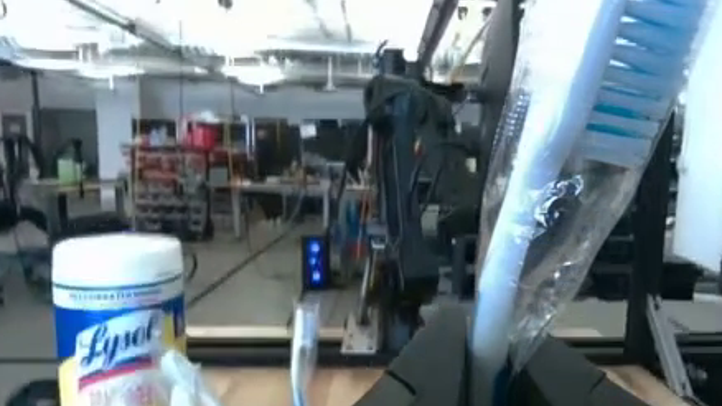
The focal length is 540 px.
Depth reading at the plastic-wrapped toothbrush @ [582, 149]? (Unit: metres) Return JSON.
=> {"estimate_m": 0.07}
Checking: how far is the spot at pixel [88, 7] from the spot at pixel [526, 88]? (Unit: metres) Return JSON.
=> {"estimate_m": 4.80}
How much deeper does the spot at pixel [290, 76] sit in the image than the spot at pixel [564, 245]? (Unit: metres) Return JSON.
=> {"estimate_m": 4.21}
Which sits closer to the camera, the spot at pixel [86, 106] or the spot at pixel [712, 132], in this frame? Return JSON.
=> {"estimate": "spot at pixel [712, 132]"}
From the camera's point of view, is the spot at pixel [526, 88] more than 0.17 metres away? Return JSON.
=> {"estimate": false}
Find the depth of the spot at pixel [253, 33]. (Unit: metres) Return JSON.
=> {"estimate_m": 4.29}
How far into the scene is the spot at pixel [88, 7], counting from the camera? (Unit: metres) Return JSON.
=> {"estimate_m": 4.22}
